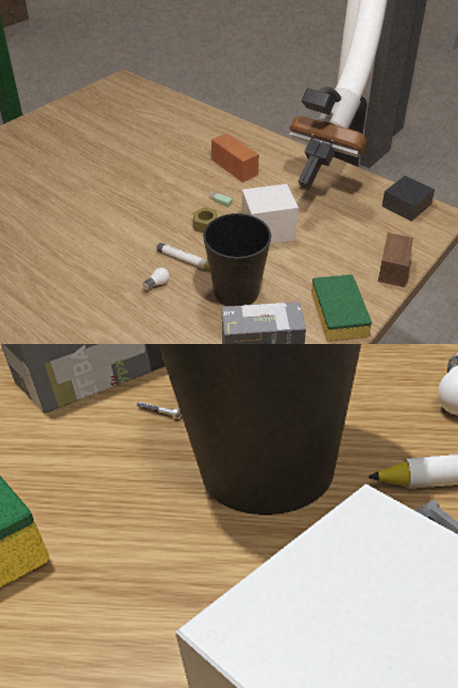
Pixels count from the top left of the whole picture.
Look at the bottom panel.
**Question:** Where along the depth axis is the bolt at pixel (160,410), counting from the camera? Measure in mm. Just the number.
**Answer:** 332

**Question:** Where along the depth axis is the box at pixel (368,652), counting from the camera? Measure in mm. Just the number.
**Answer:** 137

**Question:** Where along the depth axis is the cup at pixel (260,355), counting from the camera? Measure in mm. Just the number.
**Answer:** 205

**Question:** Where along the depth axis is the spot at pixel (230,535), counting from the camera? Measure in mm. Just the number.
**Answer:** 263

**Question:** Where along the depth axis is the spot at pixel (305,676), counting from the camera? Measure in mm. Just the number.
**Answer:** 134

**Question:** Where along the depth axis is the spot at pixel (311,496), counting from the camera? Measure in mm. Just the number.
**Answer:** 270

